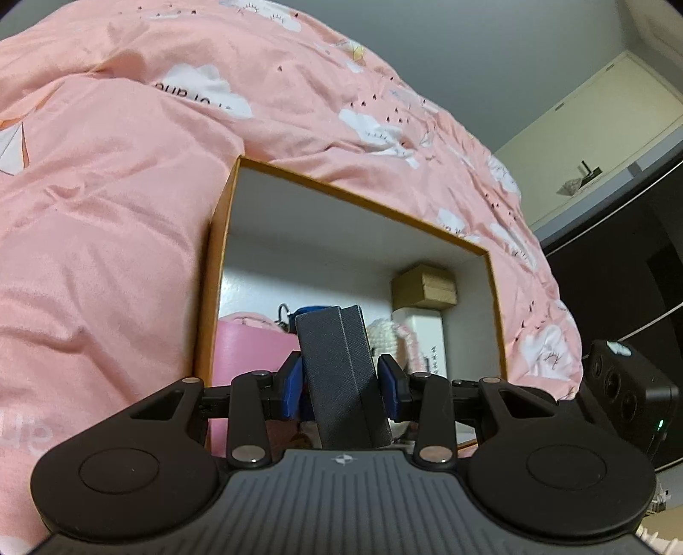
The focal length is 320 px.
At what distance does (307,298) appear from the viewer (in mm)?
335

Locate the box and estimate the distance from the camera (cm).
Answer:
(216, 273), 18.8 cm

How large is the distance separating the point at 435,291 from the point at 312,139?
27.0cm

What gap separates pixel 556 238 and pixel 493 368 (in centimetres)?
215.8

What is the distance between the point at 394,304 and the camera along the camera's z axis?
1.294 ft

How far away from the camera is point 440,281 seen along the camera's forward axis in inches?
14.69

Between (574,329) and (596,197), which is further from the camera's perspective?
(596,197)

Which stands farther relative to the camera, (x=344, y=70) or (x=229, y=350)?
(x=344, y=70)

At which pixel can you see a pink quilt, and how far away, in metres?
[107,205], 0.182 metres

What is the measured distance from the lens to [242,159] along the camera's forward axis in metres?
0.21

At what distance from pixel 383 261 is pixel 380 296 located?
4.5 cm

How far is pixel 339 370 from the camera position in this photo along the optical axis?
0.454ft

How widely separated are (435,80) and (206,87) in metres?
2.08

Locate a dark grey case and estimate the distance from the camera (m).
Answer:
(342,376), 0.137 m

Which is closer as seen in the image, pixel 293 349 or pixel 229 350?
pixel 229 350

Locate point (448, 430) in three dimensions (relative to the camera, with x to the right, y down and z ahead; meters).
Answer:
(0.026, 0.036, 0.070)

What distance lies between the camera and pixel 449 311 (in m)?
0.39

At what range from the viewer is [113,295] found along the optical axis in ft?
0.52

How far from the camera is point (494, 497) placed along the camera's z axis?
4.4 cm

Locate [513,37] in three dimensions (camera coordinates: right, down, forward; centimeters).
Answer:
(117.8, -171.4, 146.2)

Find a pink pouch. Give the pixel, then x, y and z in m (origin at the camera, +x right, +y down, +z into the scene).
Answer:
(252, 354), at (-0.068, 0.052, 0.228)
